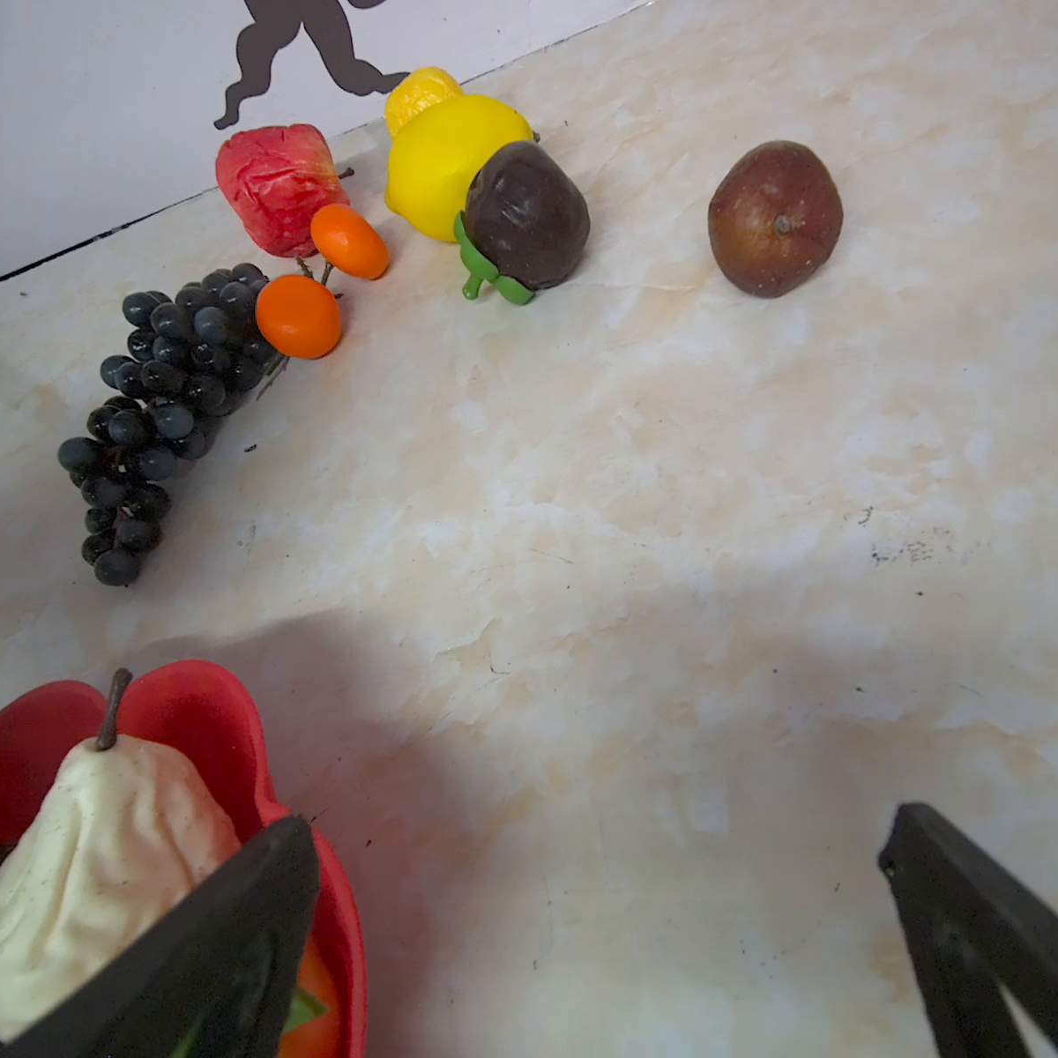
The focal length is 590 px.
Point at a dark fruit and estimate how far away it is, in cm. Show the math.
Location: (774, 214)
Endpoints: (729, 172), (819, 266)
Span in pixels = √((819 - 729)² + (266 - 172)²) = 130 px
Real span ≈ 5.0 cm
Depth = focal length × real span / span in pixels = 590 × 5.0 / 130 = 22.7 cm
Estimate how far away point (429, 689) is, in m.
0.23
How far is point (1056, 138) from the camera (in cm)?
25.0
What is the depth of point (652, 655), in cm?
20.7
